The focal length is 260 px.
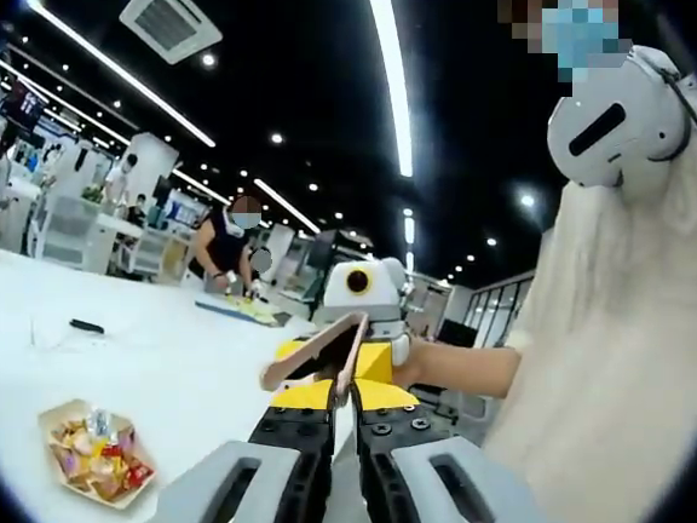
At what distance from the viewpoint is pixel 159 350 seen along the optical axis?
1.860 feet

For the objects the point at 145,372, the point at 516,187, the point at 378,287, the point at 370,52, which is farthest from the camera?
the point at 516,187

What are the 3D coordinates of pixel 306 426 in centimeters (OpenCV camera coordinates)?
(-1.2, 5.1, 6.6)

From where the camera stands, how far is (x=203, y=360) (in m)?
0.669

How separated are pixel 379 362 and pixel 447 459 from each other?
104 mm

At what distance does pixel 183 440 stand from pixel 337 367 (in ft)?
1.312

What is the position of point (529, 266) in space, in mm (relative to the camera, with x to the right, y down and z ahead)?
(3592, 111, 4181)

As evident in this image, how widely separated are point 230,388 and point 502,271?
5952 millimetres

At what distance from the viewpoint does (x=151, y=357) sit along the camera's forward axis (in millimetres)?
509

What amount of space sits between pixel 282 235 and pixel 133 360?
16.344ft

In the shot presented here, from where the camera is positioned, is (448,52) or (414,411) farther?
(448,52)

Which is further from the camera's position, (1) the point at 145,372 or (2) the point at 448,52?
(2) the point at 448,52

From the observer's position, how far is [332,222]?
220.06 inches

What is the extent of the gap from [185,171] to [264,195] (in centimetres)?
208.3

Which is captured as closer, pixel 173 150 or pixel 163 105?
pixel 163 105

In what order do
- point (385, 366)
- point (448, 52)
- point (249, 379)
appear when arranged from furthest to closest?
point (448, 52) → point (249, 379) → point (385, 366)

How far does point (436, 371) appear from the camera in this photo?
292 millimetres

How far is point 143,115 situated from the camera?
11.338 ft

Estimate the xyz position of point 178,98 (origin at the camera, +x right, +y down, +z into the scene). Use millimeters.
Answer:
(-2629, -2555, 2749)

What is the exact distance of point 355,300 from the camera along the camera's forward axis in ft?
0.834

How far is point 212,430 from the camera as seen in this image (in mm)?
391

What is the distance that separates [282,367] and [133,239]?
323.4 cm

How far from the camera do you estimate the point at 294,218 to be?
5.522 meters
